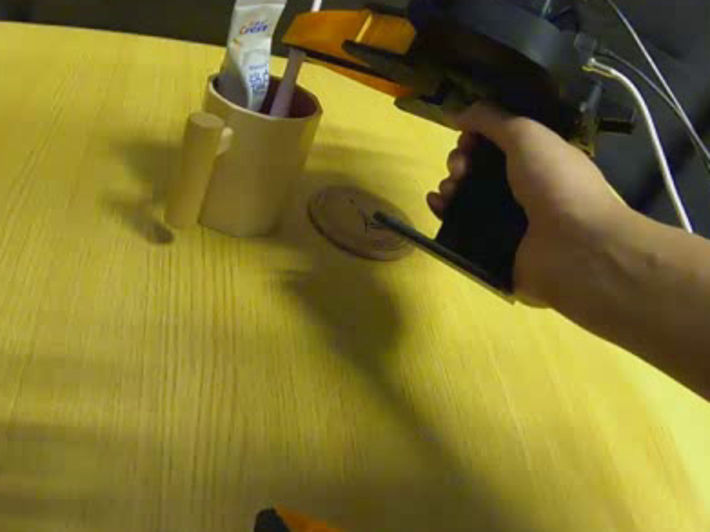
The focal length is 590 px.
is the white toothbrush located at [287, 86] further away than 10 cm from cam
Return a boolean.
true
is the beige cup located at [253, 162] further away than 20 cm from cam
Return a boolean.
true
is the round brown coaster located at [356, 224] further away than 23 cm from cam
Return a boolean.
true
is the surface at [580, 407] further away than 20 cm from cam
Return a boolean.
true
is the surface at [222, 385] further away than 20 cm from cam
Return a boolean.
true
